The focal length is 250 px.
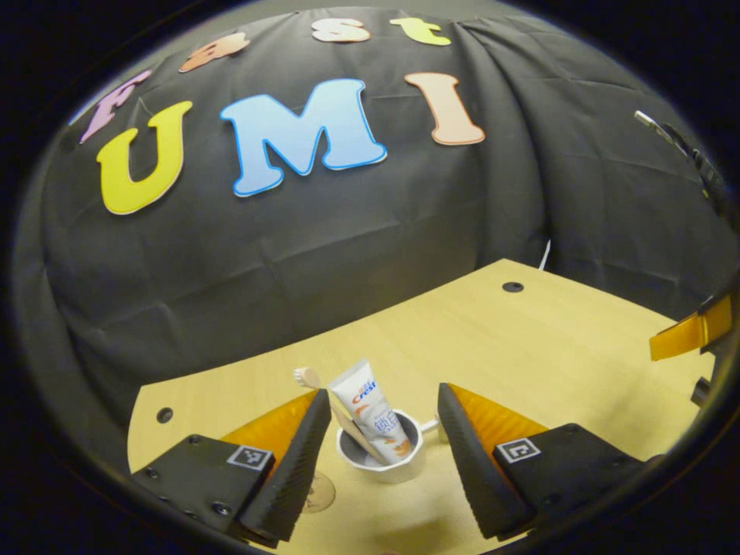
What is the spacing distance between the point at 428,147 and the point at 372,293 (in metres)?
0.519

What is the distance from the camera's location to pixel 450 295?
615 mm

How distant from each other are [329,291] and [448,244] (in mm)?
389

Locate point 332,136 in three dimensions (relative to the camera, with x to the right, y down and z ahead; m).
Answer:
(-0.101, -0.417, 0.534)

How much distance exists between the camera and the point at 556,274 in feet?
2.512

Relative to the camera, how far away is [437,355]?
0.418 metres

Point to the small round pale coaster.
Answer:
(318, 493)

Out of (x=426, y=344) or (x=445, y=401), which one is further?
(x=426, y=344)

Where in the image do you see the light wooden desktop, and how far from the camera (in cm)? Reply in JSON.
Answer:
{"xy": [563, 347], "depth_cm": 33.4}

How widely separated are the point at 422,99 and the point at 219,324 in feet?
3.122

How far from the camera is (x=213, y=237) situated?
48.7 centimetres

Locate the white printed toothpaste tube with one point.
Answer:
[375, 417]

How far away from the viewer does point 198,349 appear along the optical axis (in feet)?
1.649

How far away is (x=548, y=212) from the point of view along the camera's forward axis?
2.405 feet

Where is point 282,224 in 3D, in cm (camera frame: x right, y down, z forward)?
(-20.9, -14.3, 54.5)

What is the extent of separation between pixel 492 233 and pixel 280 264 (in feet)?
2.212

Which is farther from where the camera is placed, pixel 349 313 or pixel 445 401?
pixel 349 313

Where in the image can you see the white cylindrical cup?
[381,463]

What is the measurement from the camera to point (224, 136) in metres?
0.437

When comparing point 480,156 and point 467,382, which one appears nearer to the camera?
point 467,382

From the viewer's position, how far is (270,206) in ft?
1.721
